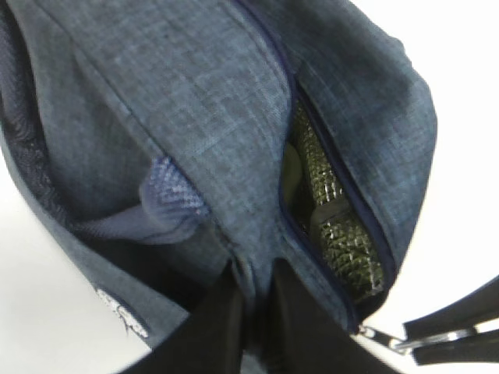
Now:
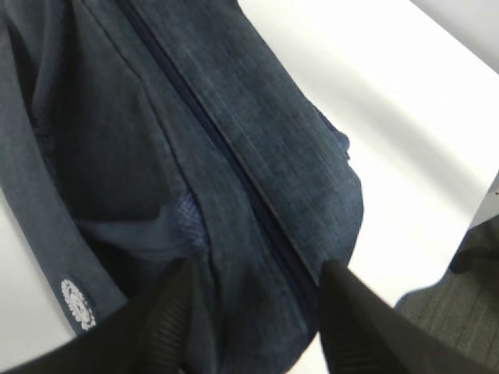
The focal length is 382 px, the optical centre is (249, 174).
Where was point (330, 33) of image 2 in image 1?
[434, 33]
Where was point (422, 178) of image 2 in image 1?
out of view
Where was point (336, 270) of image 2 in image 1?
on the gripper
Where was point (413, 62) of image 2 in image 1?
out of view
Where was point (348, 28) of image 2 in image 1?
[455, 27]
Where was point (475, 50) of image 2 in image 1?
out of view
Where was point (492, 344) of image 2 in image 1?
out of view
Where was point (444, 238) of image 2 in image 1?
out of view
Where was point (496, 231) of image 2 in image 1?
out of view
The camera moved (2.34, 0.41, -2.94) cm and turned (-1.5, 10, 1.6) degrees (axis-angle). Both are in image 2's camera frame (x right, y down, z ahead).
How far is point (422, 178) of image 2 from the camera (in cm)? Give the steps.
Same point in image 1: out of view, so can't triangulate
Depth: about 43.1 cm
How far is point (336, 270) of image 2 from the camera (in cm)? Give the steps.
Same point in image 1: it moves with the camera, so can't triangulate
Depth: about 10.4 cm
